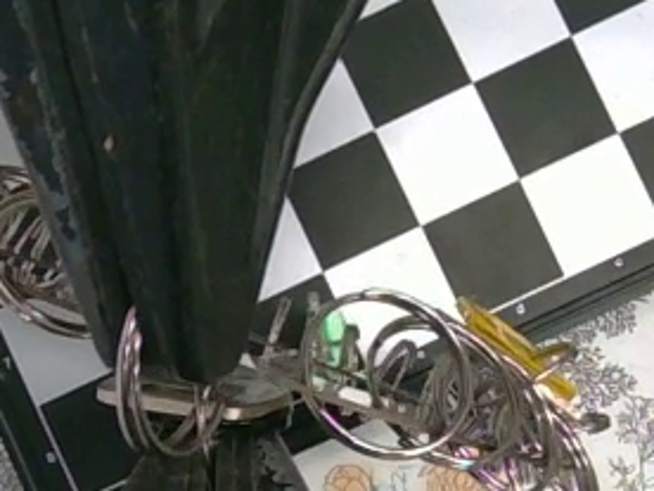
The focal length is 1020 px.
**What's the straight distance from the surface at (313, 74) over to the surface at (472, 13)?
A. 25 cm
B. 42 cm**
A

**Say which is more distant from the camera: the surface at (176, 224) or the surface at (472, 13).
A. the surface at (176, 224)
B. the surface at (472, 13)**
B

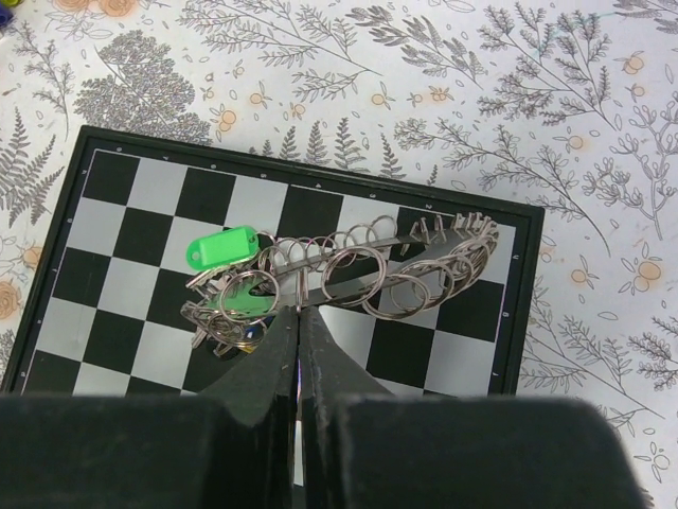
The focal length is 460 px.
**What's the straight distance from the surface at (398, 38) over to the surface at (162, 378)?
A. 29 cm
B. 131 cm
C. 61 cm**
A

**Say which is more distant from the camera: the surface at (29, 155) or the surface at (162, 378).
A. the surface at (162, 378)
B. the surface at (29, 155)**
B

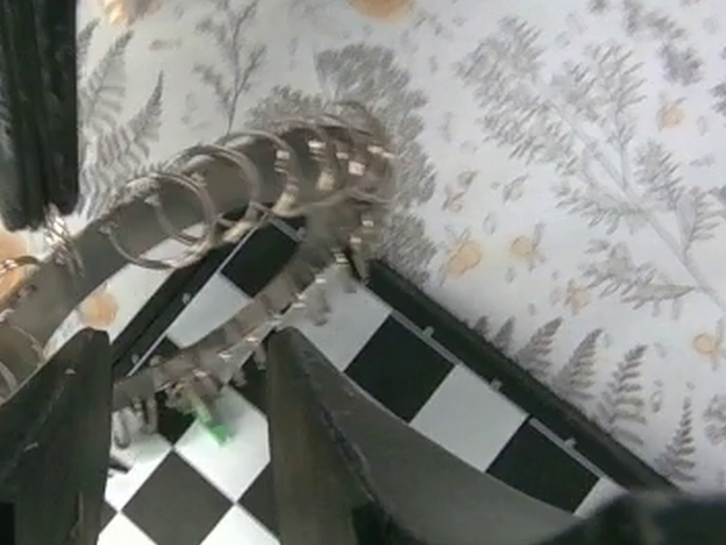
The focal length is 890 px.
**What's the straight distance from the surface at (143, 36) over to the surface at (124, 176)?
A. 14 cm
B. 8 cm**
B

